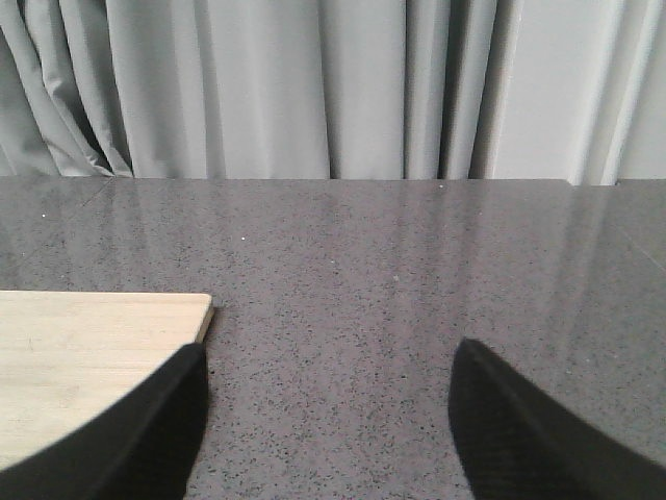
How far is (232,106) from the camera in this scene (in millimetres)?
731

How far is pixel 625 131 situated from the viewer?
0.703 metres

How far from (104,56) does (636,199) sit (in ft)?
2.405

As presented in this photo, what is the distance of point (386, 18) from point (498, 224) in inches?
11.65

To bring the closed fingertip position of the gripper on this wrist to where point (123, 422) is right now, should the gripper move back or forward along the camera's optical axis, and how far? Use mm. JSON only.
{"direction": "back", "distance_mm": 37}

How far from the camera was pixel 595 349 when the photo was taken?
0.424 metres

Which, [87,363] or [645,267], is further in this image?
[645,267]

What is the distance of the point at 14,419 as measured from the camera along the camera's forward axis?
33.5 centimetres

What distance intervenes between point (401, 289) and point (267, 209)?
0.785 feet

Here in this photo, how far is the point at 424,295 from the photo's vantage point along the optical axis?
49.1 centimetres

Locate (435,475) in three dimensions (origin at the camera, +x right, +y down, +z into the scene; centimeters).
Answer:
(6.1, 14.7, 31.9)

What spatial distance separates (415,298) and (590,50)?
435 mm

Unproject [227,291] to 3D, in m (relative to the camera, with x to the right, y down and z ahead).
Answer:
(-0.107, 0.051, 0.498)

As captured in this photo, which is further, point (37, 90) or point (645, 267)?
point (37, 90)

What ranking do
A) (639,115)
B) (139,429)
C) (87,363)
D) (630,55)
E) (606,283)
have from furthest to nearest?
(639,115) → (630,55) → (606,283) → (87,363) → (139,429)

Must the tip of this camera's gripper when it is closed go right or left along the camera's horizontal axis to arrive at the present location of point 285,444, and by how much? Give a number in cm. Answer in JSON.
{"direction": "left", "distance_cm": 3.5}

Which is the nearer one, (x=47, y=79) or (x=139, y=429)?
(x=139, y=429)

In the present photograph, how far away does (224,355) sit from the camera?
41.5 cm

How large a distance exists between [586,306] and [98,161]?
0.663m

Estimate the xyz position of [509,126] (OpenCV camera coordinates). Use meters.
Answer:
(0.244, -0.159, 0.723)

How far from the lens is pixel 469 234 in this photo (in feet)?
1.976

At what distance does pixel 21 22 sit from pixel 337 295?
1.753ft

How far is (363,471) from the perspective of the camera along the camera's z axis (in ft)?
1.053

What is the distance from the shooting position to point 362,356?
0.414 metres

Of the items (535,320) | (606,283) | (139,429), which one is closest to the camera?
(139,429)

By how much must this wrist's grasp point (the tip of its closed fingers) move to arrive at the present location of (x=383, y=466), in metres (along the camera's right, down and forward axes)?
(0.029, 0.112, 0.207)

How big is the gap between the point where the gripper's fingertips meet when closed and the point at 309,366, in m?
0.296
